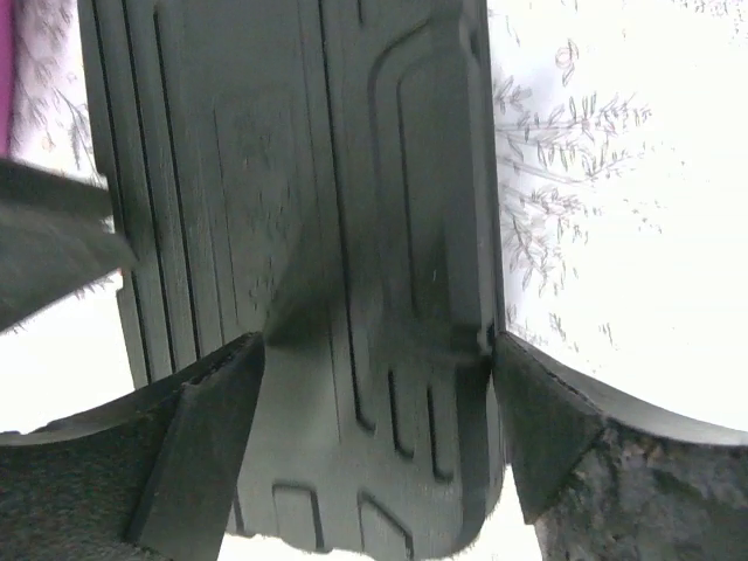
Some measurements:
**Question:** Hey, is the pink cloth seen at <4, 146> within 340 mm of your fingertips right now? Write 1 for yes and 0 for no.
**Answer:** 1

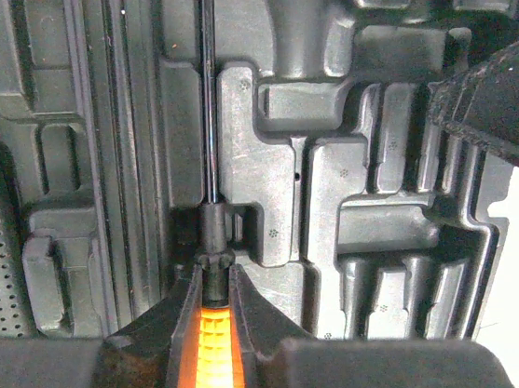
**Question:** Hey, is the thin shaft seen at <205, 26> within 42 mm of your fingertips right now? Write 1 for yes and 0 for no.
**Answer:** 0

